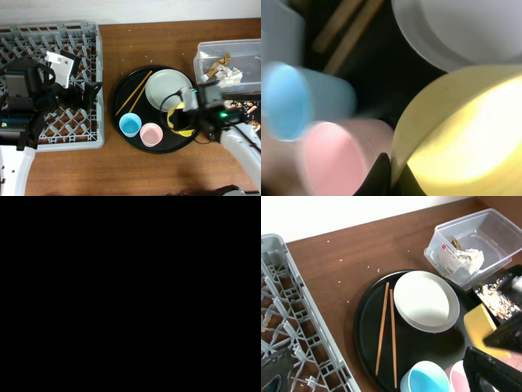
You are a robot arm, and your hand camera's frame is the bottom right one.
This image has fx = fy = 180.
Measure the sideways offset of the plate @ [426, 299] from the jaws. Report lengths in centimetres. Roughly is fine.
13 to the right
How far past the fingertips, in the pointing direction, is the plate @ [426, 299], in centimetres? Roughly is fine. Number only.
37
